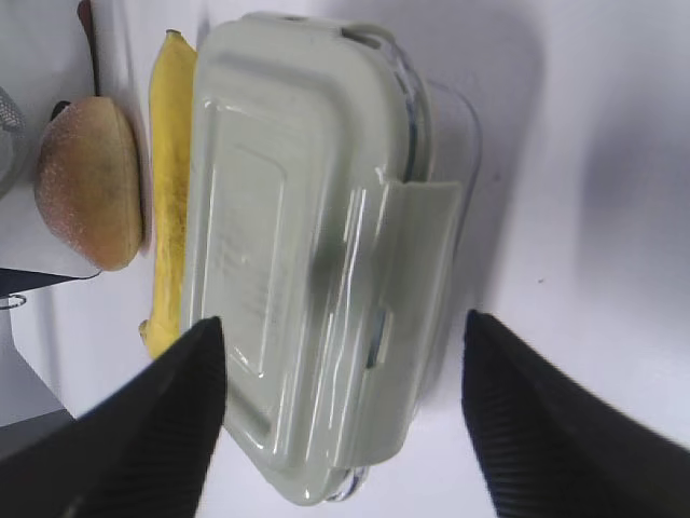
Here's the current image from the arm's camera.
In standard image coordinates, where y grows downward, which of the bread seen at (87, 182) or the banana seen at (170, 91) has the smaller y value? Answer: The banana.
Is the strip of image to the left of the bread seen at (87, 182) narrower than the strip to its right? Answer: Yes.
